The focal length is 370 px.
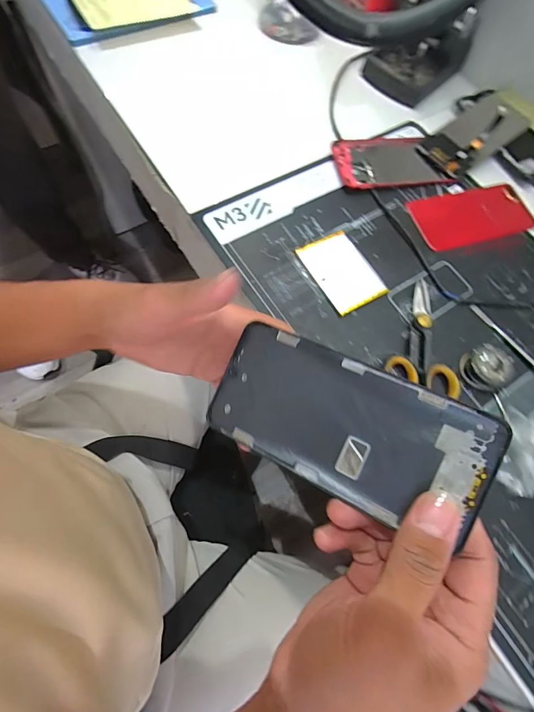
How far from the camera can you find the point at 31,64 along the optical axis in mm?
758

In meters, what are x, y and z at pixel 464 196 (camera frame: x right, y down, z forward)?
(0.239, -0.194, 0.450)

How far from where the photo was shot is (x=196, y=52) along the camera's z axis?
54.4cm

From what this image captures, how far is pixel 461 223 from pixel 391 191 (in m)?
0.09

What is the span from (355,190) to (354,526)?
375 mm

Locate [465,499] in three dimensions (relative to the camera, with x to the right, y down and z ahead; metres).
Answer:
(0.096, 0.070, 0.180)

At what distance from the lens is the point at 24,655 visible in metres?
0.19

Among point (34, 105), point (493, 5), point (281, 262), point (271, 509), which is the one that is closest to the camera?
point (281, 262)

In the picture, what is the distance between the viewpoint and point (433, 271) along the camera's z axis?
1.335 ft

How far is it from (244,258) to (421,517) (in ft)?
0.98

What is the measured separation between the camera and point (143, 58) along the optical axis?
1.718ft

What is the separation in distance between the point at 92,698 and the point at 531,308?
1.657ft

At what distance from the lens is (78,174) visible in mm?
1122

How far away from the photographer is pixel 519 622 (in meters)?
0.29

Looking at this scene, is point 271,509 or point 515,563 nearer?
point 515,563

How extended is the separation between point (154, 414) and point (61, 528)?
0.859ft

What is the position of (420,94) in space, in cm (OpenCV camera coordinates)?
(21.3, -36.3, 51.5)

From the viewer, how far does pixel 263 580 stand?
0.48 meters

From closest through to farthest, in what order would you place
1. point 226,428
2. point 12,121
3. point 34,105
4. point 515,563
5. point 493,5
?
1. point 226,428
2. point 515,563
3. point 493,5
4. point 12,121
5. point 34,105

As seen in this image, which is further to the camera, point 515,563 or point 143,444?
point 143,444

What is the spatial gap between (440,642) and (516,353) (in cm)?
30.7

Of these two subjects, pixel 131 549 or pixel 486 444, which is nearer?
pixel 486 444

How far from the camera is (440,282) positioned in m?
0.40
